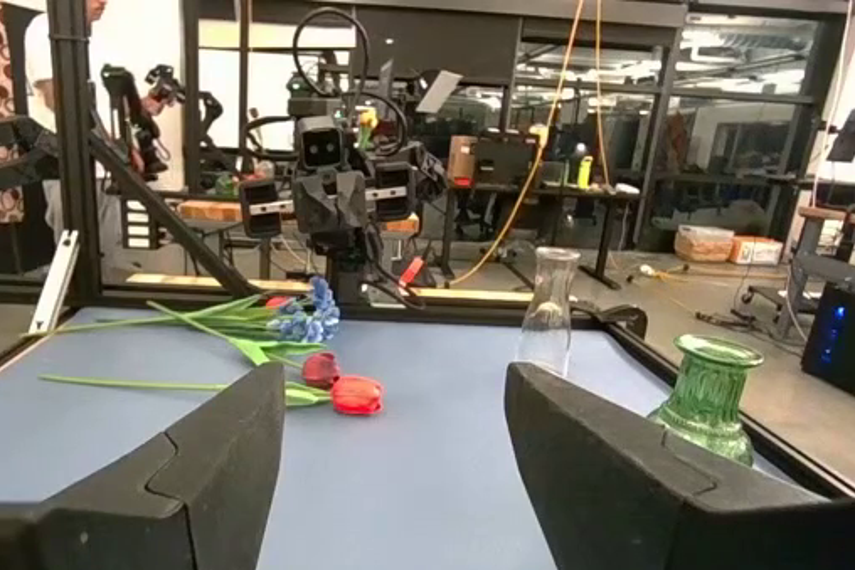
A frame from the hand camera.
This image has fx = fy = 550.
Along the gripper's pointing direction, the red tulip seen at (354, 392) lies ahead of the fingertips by thirteen inches.
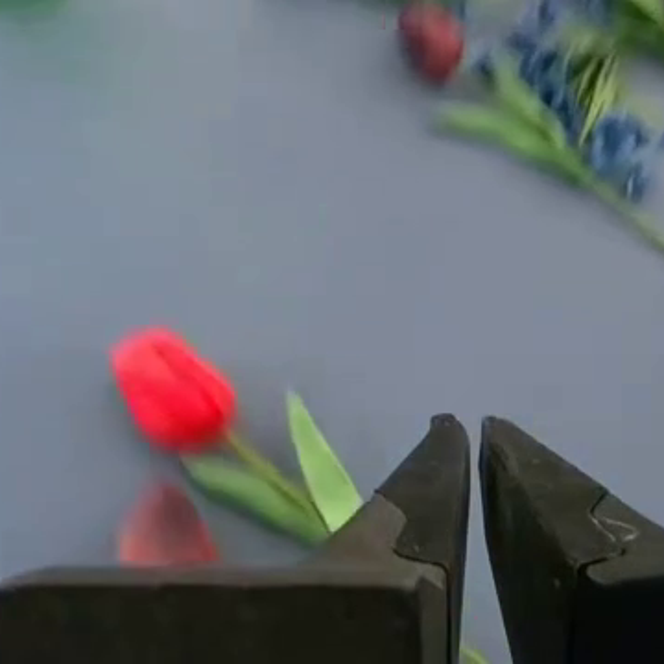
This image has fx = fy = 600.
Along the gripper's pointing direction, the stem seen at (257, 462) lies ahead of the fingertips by four inches.
